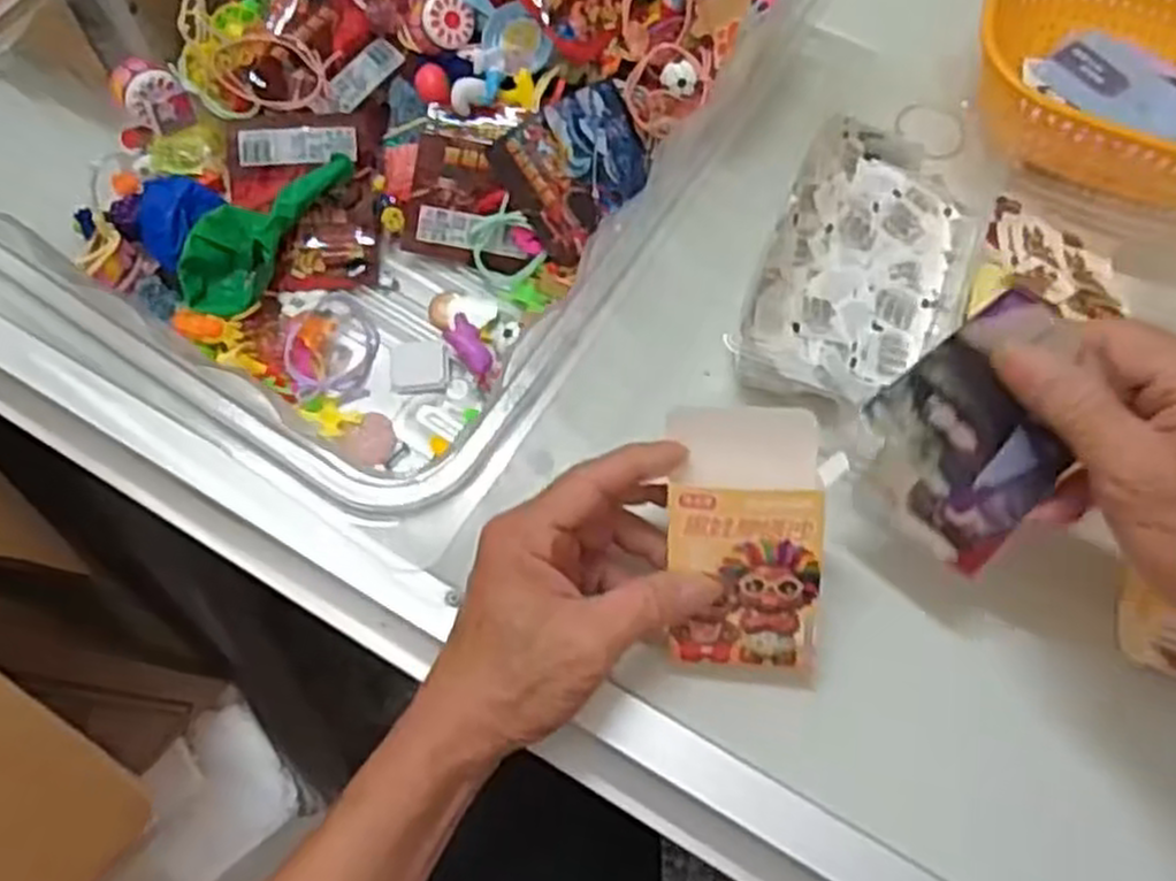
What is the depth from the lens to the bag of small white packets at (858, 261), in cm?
50.0
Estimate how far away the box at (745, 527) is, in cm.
40.1
